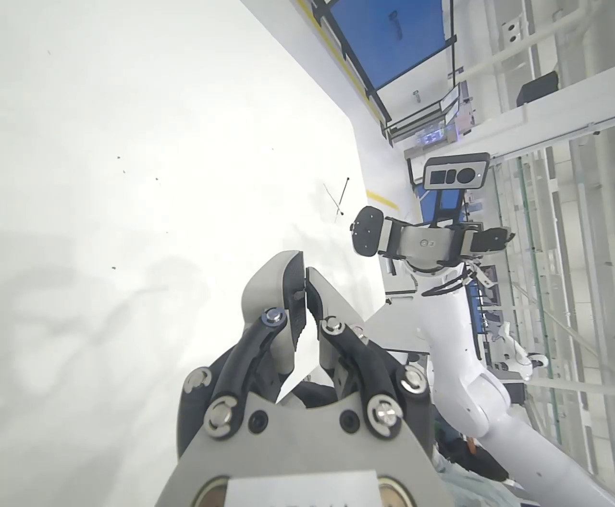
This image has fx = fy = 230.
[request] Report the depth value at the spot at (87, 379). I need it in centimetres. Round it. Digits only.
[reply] 15
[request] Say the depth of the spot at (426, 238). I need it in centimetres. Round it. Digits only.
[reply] 26
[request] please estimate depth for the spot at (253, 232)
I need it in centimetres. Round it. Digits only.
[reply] 30
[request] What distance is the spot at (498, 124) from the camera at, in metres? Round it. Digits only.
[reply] 2.73
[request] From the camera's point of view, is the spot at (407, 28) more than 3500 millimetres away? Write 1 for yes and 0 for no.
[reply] 0
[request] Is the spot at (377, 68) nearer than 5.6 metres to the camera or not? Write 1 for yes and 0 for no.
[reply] 1
